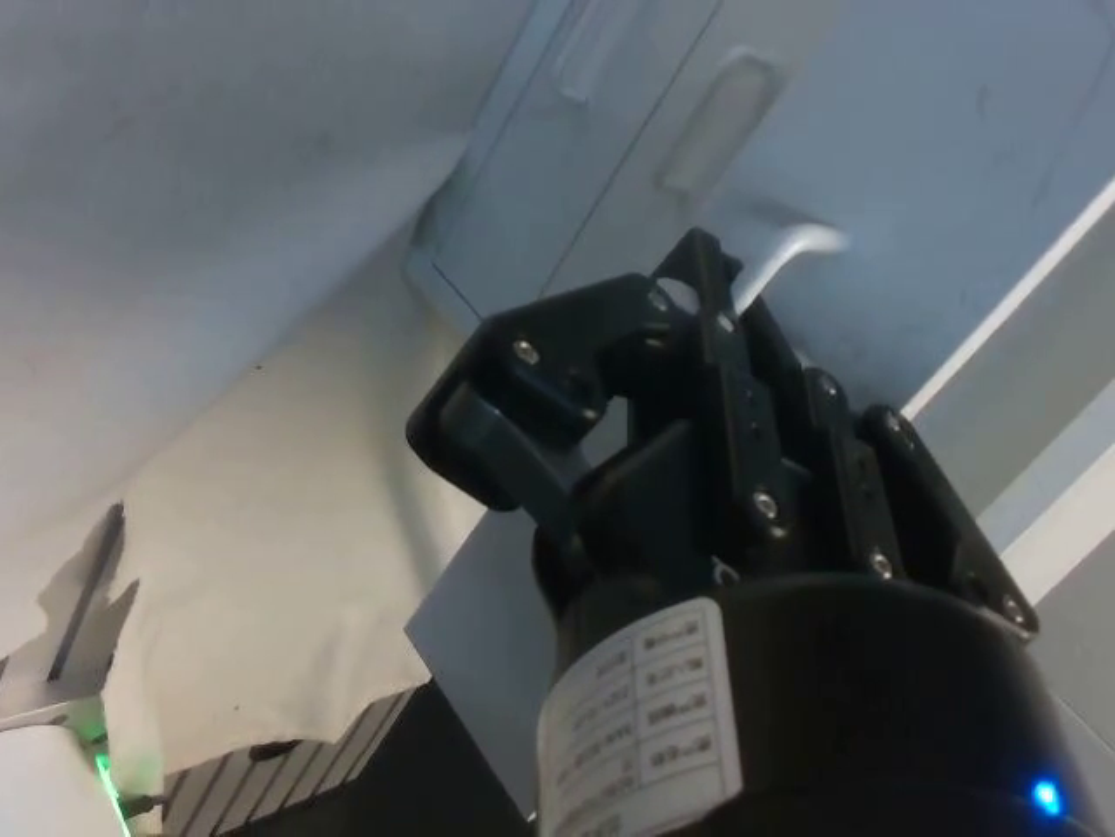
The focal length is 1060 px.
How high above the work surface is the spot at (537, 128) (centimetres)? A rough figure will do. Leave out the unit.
4
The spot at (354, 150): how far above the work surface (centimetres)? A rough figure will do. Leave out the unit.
0
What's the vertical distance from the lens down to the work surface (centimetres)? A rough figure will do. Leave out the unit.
39
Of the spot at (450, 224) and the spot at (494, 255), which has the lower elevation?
spot at (450, 224)
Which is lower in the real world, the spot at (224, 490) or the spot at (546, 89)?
spot at (224, 490)
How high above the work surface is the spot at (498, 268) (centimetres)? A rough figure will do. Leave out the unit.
6
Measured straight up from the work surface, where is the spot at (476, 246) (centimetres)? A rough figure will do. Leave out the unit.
4
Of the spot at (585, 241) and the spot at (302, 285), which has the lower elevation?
spot at (302, 285)
